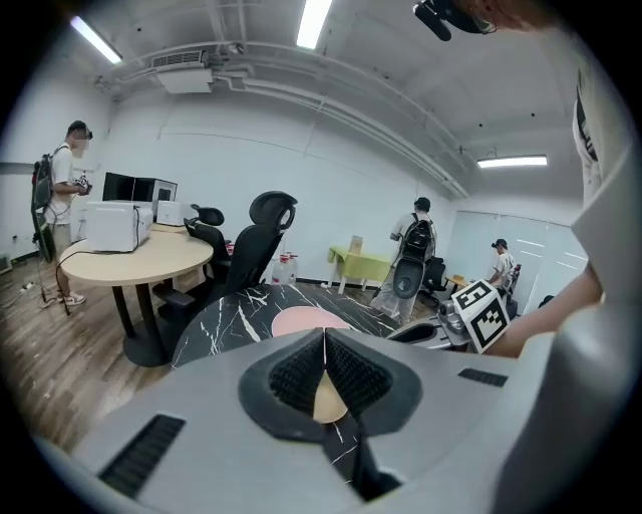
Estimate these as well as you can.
What distance separates the spot at (348, 265) from the camera? [meters]
Answer: 2.07m.
What distance separates the spot at (256, 191) from the camera? [meters]
Answer: 2.06m.
What distance separates the spot at (357, 377) from the camera? [meters]
Answer: 0.07m.
